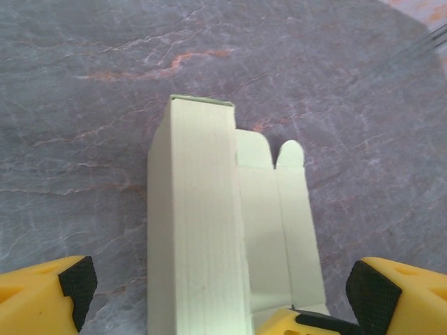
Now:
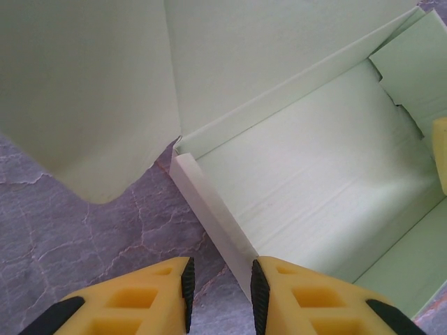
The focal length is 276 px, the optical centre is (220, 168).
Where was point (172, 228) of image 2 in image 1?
[142, 229]
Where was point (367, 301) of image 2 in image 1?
on the gripper
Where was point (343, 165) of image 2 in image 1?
[243, 203]
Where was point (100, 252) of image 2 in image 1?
[99, 239]
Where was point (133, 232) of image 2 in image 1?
[120, 229]
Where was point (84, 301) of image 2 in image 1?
on the gripper
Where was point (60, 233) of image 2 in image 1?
[77, 225]
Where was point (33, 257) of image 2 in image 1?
[60, 237]
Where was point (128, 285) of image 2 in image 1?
on the gripper
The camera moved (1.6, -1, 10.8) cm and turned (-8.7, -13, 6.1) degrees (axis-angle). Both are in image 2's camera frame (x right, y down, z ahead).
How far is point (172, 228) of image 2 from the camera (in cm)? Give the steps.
Match in image 1: (142, 229)
Lens distortion: small
Corrected for the turn = (142, 229) rotated by (8.7, 13, -6.1) degrees = (212, 189)
Parallax in x = 212 − 172 = 40 px
Pixels from centre = 212 − 220 = -8 px
Depth = (focal length × move right − pixels from centre × move ahead) ÷ parallax = (276 × 1.6 − (-8) × 10.8) ÷ 40 = (441.6 − (-86.4)) ÷ 40 = 528 ÷ 40 = 13.2 cm
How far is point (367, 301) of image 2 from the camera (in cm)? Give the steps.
Match in image 1: it moves with the camera, so can't triangulate
Depth ≈ 6.2 cm
